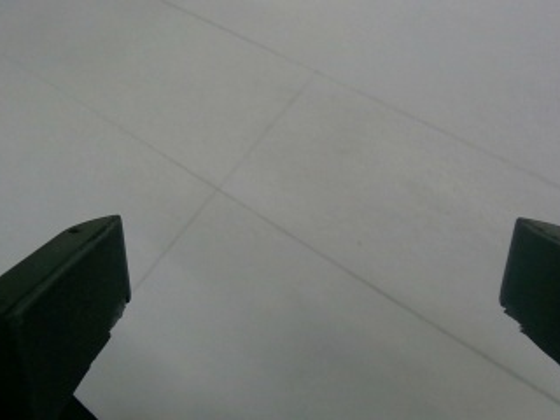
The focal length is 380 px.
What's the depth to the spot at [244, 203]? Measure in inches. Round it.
about 7 inches

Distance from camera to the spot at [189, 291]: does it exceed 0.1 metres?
yes

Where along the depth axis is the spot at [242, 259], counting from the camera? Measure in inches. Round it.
about 7 inches

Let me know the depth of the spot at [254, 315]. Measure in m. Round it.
about 0.17 metres

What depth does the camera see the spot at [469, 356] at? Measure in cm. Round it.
about 16 centimetres

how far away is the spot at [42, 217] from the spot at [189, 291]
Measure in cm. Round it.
about 9 centimetres

